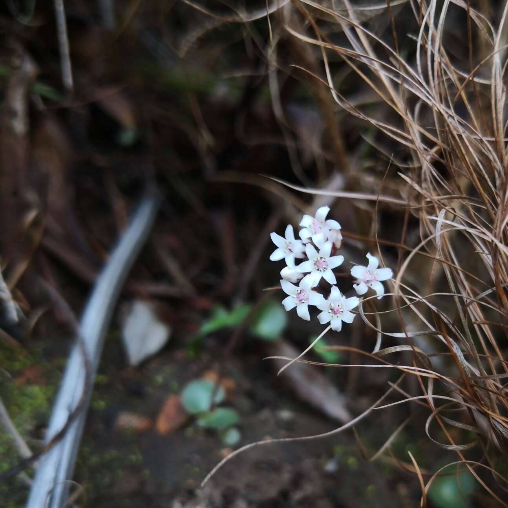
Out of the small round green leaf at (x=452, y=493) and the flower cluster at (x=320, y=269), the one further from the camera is the small round green leaf.
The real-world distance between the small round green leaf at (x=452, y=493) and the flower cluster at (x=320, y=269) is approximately 9 cm.
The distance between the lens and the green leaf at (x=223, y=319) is 23 cm.
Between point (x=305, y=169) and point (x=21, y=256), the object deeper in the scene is point (x=305, y=169).
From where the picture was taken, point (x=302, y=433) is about 22 cm away.
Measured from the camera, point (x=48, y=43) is 25 cm away.
